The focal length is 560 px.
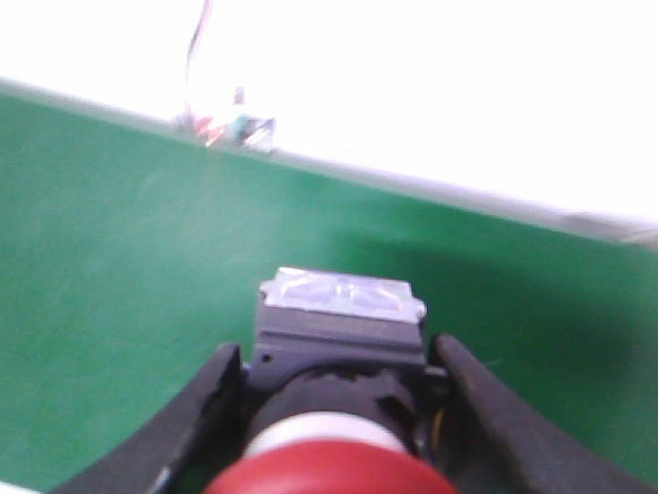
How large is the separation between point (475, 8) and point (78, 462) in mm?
242

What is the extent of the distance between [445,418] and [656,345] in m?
0.126

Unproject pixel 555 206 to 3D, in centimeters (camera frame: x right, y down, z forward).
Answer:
(9.9, -1.8, 24.4)

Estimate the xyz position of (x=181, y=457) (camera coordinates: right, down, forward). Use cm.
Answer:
(-1.9, 2.7, 7.4)

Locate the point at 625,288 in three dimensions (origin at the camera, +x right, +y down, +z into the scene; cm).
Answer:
(9.9, 1.4, 18.7)

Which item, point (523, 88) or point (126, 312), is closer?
point (126, 312)

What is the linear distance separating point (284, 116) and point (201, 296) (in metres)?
0.093

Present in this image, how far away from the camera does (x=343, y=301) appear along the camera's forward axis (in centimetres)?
11.2

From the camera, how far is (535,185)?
0.801 feet

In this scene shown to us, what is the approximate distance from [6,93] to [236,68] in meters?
0.092

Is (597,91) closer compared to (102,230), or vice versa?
(102,230)

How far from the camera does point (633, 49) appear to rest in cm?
23.3

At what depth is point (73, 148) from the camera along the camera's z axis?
195 mm

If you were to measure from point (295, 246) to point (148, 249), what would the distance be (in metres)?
0.052

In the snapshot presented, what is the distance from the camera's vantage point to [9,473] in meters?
0.221

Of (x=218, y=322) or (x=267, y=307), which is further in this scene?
(x=218, y=322)

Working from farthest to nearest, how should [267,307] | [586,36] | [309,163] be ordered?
[586,36] > [309,163] > [267,307]

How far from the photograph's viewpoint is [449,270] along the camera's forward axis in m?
0.191

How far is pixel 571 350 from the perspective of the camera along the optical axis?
0.633 ft

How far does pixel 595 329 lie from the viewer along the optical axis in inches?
7.51

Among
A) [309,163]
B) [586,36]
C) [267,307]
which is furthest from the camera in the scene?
[586,36]

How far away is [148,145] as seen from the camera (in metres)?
0.192

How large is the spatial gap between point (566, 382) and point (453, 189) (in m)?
0.093
